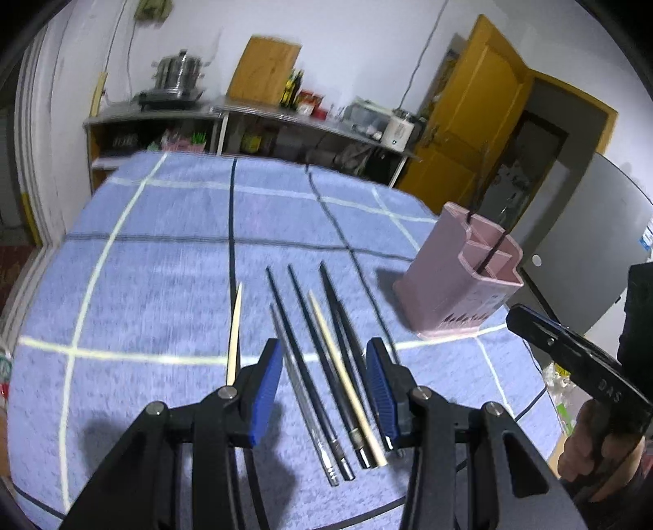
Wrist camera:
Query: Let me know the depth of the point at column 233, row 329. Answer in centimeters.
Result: 21.7 cm
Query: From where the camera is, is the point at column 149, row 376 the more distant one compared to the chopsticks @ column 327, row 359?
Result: No
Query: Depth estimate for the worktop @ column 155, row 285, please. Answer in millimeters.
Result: 214 mm
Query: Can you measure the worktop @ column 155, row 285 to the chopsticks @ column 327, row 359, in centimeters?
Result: 18.7 cm
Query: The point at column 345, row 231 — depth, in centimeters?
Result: 39.7 cm
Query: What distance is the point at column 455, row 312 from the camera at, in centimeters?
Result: 26.6 cm
